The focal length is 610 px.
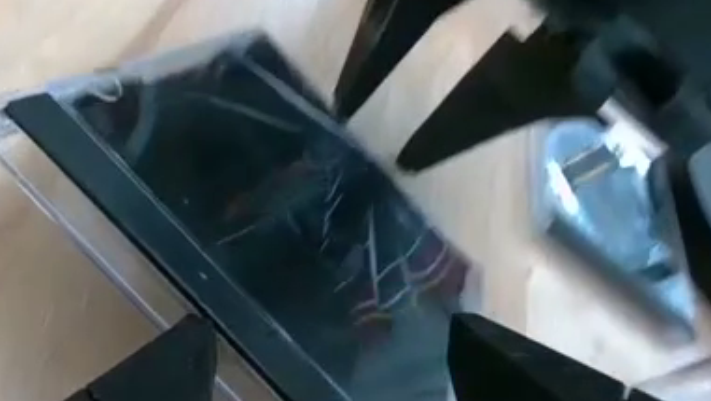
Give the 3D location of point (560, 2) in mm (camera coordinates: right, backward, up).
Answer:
(52, -169, 51)

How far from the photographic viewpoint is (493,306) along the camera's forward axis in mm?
260

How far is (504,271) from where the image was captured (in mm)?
278

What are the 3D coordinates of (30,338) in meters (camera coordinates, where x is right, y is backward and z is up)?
(-0.074, -0.129, -0.032)

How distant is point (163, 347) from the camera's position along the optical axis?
0.278ft

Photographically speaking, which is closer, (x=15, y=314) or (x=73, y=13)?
(x=15, y=314)

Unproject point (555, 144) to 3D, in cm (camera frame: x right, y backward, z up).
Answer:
(11.0, -36.2, 3.1)

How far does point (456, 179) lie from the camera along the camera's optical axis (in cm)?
28.6

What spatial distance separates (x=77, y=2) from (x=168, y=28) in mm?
32

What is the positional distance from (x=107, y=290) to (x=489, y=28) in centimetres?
30.8

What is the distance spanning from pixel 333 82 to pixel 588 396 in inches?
7.74

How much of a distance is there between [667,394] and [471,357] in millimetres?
275

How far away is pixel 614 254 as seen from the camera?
0.340 meters

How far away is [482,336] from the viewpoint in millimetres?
97

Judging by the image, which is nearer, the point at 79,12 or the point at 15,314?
the point at 15,314

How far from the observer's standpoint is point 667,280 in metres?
0.370

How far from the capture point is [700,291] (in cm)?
41.5

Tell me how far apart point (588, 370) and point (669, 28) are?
4.52 inches

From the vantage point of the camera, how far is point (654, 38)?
0.553ft

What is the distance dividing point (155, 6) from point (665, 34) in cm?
15.4
